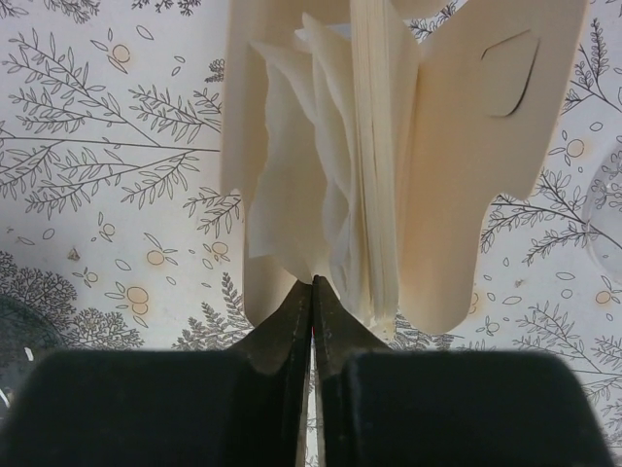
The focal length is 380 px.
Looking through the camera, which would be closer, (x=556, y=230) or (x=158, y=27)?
(x=158, y=27)

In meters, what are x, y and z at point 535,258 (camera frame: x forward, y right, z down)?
(0.208, 0.121, 0.011)

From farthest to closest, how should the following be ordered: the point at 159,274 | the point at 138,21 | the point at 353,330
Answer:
the point at 159,274 > the point at 138,21 > the point at 353,330

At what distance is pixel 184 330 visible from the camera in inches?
8.22

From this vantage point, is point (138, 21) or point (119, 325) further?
point (119, 325)

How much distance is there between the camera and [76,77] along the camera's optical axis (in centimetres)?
17.1

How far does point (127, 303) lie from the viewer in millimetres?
203

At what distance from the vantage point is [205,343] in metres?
0.212

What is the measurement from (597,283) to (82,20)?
0.962 ft

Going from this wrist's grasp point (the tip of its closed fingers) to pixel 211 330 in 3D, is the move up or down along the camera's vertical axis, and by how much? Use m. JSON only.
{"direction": "down", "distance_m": 0.032}

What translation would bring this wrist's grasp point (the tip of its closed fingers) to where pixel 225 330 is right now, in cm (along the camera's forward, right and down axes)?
(6.1, -4.7, 3.2)

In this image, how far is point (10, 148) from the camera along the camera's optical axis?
0.178m

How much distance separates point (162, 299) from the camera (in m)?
0.203

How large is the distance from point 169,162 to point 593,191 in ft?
0.715

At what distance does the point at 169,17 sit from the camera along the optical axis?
0.546 feet

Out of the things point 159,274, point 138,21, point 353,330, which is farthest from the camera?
point 159,274

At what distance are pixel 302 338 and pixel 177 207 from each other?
125 millimetres

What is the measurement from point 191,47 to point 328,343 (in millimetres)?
151

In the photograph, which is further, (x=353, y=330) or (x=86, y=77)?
(x=86, y=77)

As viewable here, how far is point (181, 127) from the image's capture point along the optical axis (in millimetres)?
179

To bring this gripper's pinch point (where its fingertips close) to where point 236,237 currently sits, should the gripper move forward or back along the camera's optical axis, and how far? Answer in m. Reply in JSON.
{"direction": "forward", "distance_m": 0.047}

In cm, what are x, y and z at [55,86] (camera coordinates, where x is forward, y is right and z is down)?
(17.2, -11.8, -6.9)

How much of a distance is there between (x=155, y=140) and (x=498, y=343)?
0.217 metres

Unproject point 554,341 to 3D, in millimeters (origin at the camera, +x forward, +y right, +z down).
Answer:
(223, 142, 62)

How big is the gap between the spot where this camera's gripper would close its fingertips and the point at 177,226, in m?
0.084

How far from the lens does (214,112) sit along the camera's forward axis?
0.178m
